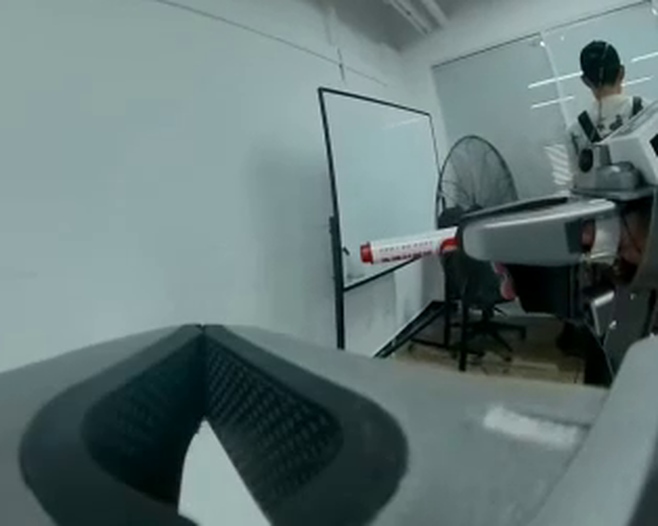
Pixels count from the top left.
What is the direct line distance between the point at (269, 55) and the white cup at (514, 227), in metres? white cup not found
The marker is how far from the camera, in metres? about 0.239 m
